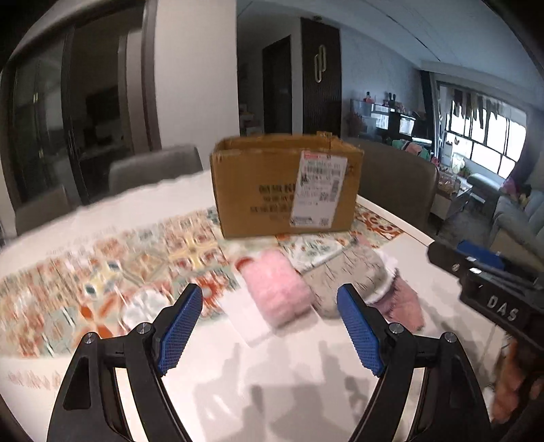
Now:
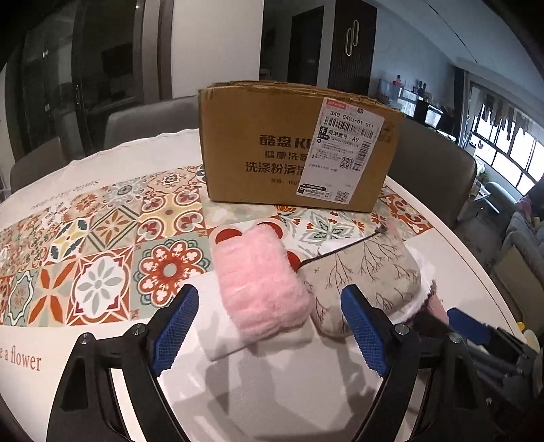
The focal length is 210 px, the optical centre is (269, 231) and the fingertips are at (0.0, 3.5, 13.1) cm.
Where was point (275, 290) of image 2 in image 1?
[289, 291]
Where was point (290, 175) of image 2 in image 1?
[284, 212]
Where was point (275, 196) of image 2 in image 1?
[274, 229]
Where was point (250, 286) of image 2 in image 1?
[272, 289]
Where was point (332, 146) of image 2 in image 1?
[312, 186]
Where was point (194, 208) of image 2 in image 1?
[213, 246]
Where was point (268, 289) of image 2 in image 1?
[284, 289]
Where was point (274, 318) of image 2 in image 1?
[290, 309]
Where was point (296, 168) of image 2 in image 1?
[287, 206]
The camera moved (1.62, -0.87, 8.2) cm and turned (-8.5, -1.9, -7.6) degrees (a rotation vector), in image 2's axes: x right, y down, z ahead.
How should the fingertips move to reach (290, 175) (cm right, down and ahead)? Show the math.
Same point in image 1: (284, 212)
Lens distortion: small
Corrected for the turn = (284, 212) rotated by (8.5, 1.9, 7.6) degrees = (296, 183)
Disparity in y = 183 − 175 = 8 px, too small to triangulate
Depth by eye ≈ 23.8 cm
Right of the camera ≈ 2.4 cm
Down from the camera ≈ -6.5 cm
Offset = (right, down, depth) − fingertips = (2.4, -6.5, 23.8) − (0.0, 3.5, 13.1) = (2.4, -10.0, 10.7) cm
Between the fingers? no
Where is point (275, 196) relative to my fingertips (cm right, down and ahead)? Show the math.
Same point in image 1: (274, 229)
Lens distortion: small
Corrected for the turn = (274, 229) rotated by (8.5, 1.9, 7.6) degrees = (283, 199)
Disparity in x = 283 − 275 = 8 px, too small to triangulate
Depth by eye ≈ 25.9 cm
Right of the camera ≈ 0.8 cm
Down from the camera ≈ -4.5 cm
Offset = (right, down, depth) − fingertips = (0.8, -4.5, 25.9) − (0.0, 3.5, 13.1) = (0.8, -8.0, 12.8) cm
Between the fingers? no
